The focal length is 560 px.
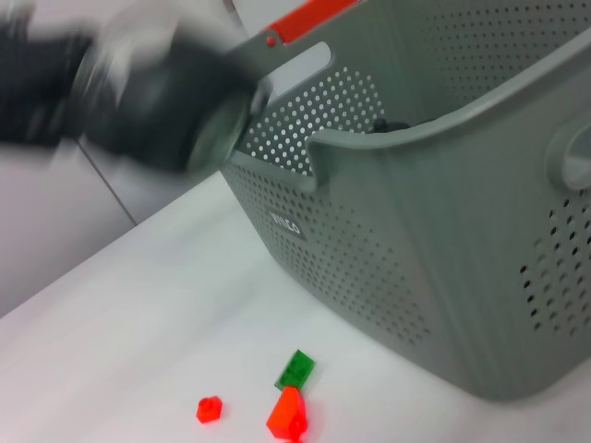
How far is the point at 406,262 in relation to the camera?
28.5cm

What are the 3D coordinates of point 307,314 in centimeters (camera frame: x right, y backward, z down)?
(0.6, -47.8, 7.7)

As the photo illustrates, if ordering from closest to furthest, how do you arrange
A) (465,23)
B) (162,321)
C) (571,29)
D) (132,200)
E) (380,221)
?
(380,221) < (571,29) < (465,23) < (162,321) < (132,200)

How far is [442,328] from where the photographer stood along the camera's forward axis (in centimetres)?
30.2

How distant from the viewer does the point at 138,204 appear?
2.890 ft

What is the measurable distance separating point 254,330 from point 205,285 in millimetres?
118

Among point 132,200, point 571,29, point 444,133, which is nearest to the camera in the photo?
point 444,133

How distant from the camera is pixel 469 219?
0.816 ft

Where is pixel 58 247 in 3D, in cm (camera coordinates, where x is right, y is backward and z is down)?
(-36.4, -84.8, 3.5)

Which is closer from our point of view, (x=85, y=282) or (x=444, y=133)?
(x=444, y=133)

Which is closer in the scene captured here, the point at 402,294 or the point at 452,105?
the point at 402,294

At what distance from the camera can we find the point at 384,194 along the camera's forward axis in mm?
256

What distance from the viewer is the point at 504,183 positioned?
0.244m

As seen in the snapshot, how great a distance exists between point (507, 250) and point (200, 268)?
0.419m

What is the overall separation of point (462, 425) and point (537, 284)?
10.6 centimetres

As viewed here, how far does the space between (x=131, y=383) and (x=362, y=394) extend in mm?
231

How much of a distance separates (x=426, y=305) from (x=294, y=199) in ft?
0.354

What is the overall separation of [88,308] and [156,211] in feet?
0.870

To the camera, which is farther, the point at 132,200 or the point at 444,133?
the point at 132,200

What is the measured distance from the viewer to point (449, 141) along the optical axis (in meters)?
0.223

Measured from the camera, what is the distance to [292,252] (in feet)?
1.460

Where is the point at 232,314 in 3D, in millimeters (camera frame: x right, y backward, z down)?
(-65, -526, 84)

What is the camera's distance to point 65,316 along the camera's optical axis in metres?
0.671
